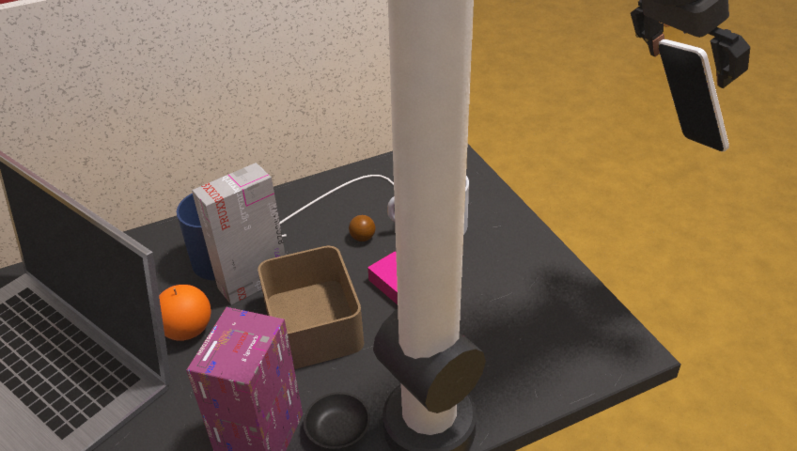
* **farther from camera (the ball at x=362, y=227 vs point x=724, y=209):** Point x=724, y=209.
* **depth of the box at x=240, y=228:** 99.7 cm.
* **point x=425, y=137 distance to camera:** 59.6 cm.
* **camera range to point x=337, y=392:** 92.0 cm.
